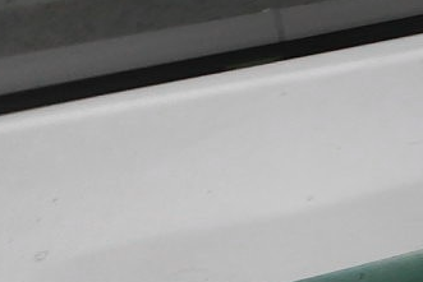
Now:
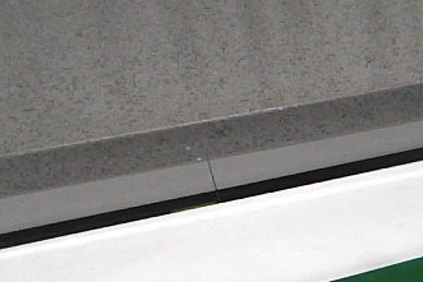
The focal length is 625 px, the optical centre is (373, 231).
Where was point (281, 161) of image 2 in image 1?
[371, 8]
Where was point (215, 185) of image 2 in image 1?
[284, 36]
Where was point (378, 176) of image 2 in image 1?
out of view
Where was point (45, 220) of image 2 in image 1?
[68, 76]
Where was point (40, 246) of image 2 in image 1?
[66, 112]
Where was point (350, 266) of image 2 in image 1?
out of view
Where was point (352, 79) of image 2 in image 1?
out of view
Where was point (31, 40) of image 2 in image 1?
out of view
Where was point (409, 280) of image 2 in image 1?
out of view
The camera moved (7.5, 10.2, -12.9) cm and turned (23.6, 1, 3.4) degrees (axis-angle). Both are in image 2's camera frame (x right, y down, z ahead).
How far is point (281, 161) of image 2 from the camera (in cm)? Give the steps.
Match in image 1: (371, 8)
Lens distortion: small
Without the rotation = (371, 8) rotated by (-23.6, -1, -3.4) degrees = (355, 275)
Shift in y = 275 - 161 = 114 px
Pixels from centre = 275 - 231 = 44 px
Depth = (focal length × move down - pixels from centre × move ahead) / shift = (625 × 10.2 - 44 × (-12.9)) / 114 = (6375 - (-567.6)) / 114 = 6942.6 / 114 = 60.9 cm
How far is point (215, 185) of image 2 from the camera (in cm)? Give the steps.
Match in image 1: (284, 36)
Lens distortion: small
Without the rotation = (284, 36) rotated by (-23.6, -1, -3.4) degrees = (273, 305)
Shift in y = 305 - 185 = 120 px
Pixels from centre = 305 - 231 = 74 px
Depth = (focal length × move down - pixels from centre × move ahead) / shift = (625 × 10.2 - 74 × (-12.9)) / 120 = (6375 - (-954.6)) / 120 = 7329.6 / 120 = 61.1 cm
